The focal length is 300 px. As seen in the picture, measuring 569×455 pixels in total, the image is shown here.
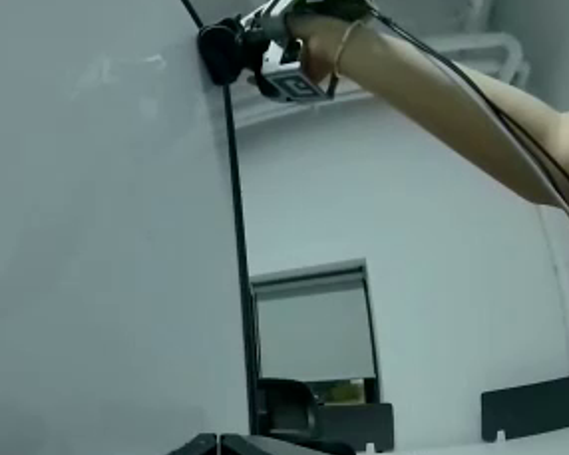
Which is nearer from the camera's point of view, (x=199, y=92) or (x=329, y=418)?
(x=199, y=92)

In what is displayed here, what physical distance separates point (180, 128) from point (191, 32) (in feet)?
0.651

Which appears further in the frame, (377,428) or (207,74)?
(377,428)

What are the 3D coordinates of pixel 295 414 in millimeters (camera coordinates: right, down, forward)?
(52, 532, 767)

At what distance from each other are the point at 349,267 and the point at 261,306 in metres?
0.607

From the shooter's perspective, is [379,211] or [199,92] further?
[379,211]

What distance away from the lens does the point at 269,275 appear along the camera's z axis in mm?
1817

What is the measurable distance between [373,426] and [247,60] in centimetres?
155.0

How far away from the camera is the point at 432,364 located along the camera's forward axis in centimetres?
141.6

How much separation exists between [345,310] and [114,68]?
1.772 m

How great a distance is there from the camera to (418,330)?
59.24 inches

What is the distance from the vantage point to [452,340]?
144.2 centimetres

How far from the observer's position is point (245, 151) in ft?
7.145

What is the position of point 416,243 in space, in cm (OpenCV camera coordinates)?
(74.1, 7.1, 168.9)

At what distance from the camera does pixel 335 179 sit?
1943 millimetres

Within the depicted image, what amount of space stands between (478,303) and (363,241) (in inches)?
27.71

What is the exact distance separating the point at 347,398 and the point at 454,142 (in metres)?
1.664

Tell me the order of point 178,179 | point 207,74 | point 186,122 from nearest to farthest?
point 178,179, point 186,122, point 207,74

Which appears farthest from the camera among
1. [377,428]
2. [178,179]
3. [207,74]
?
[377,428]

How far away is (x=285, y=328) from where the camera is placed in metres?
1.810

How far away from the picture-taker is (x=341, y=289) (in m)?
1.826

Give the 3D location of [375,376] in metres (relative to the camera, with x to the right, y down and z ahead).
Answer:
(0.539, 0.809, 1.562)

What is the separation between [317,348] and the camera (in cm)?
172.1
